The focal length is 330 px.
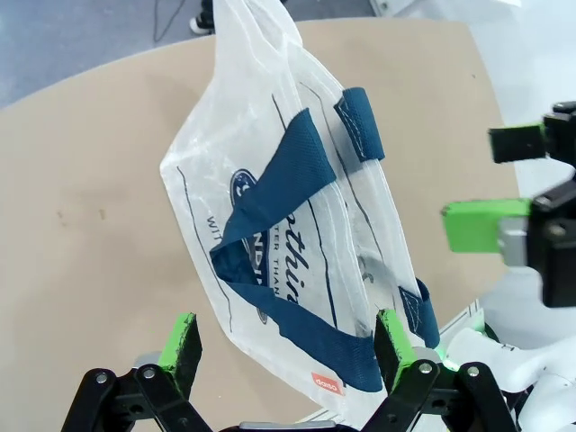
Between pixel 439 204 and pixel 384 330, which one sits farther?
pixel 439 204

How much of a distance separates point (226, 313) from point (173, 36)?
4.078 feet

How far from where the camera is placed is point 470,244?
0.108m

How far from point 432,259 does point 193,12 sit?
1.350 m

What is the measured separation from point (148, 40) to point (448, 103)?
3.876 feet

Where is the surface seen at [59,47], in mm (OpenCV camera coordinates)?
(-953, -725, 988)

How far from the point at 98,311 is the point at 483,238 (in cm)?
41.3

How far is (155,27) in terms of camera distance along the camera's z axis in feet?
3.714

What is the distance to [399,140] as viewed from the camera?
1.646ft

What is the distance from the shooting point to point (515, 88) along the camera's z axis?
0.613 m

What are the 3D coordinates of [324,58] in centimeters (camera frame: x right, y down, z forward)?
(5.6, -24.5, 45.0)

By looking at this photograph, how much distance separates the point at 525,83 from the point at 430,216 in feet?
1.494

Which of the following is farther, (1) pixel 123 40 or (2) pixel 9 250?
(1) pixel 123 40

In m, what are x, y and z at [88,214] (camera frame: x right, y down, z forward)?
(-0.243, -0.007, 0.350)

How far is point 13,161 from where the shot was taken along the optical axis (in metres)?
0.308

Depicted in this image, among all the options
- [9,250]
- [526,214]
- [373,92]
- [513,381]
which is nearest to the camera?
[526,214]

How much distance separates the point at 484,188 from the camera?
0.591 m

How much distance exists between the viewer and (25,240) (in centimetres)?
31.7

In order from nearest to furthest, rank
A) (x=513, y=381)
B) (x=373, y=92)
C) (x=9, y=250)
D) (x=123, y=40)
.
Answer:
(x=9, y=250) < (x=373, y=92) < (x=513, y=381) < (x=123, y=40)

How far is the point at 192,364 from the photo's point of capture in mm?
114

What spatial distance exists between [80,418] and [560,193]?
6.58 inches

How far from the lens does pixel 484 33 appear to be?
2.213ft

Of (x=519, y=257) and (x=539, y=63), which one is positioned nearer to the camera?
(x=519, y=257)
